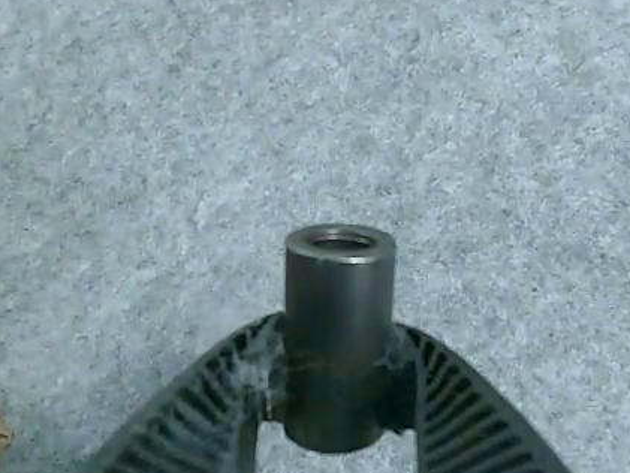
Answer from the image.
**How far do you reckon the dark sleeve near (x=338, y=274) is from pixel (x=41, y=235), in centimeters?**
~19.8cm.

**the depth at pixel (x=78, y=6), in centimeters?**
~31.1cm.

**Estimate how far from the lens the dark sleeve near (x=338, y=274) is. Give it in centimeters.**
~10.6cm.

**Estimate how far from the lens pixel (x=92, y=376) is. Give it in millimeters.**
~247mm.

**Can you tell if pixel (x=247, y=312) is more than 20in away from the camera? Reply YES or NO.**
NO.

